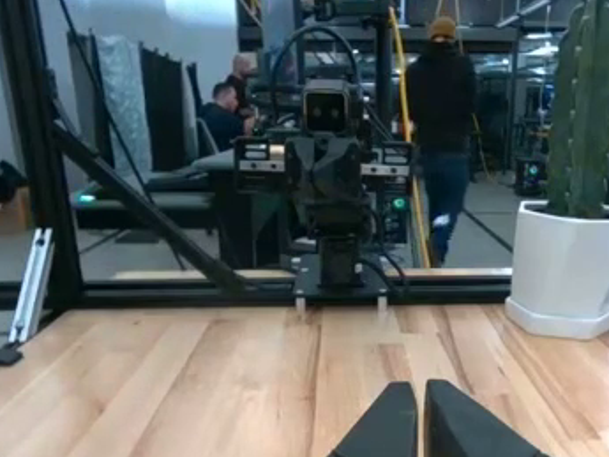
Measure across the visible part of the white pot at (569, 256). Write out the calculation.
Actual span ≈ 13.6 cm
Edge pixels: (561, 336), (578, 219)
Span in pixels = √((578 - 561)² + (336 - 219)²) = 118 px
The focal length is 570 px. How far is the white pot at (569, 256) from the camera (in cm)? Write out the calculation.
Depth = focal length · actual span / span in pixels = 570 · 13.6 / 118 = 65.7 cm
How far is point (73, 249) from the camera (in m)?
0.74
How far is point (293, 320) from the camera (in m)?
0.72
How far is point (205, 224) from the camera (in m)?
1.24
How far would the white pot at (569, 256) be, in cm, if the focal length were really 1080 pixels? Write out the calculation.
Depth = focal length · actual span / span in pixels = 1080 · 13.6 / 118 = 124.5 cm
